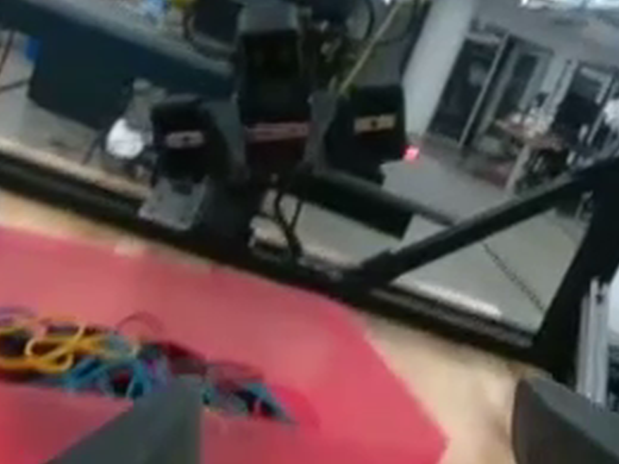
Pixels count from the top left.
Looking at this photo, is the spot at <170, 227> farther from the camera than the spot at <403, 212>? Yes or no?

no

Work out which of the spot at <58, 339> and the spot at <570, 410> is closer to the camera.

the spot at <570, 410>

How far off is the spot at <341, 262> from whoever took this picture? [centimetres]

85.3 centimetres

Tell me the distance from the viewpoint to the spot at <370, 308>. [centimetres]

80.5 centimetres

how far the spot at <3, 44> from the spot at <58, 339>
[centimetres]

102.0 centimetres

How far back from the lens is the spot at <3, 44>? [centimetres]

130.7 centimetres

